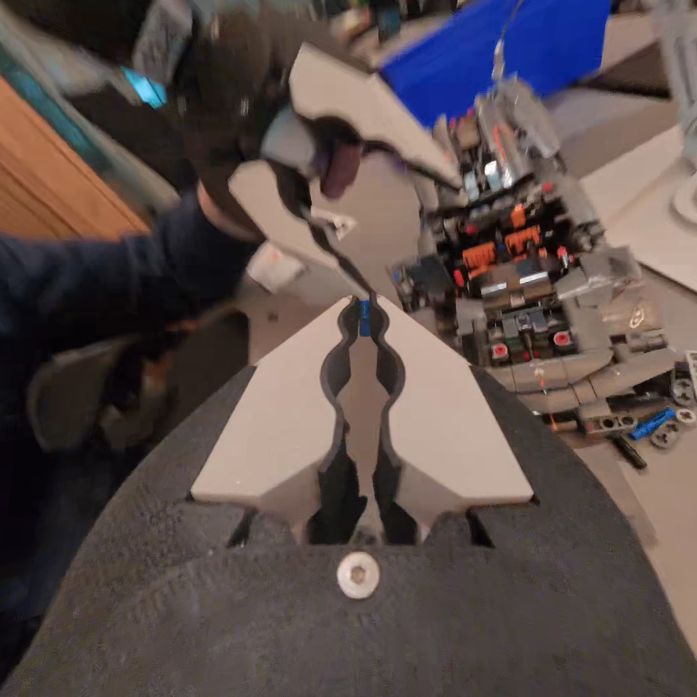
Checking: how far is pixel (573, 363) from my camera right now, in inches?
The camera is 6.7 inches from pixel (573, 363).

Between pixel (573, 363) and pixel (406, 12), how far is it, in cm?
Estimated: 447.9 centimetres.

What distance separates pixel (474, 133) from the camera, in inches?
It's about 10.7 inches away.

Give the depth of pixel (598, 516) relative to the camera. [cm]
It's 6.1 centimetres away.

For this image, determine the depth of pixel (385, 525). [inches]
Looks like 8.2 inches.

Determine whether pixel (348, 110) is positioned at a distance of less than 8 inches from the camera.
Yes.

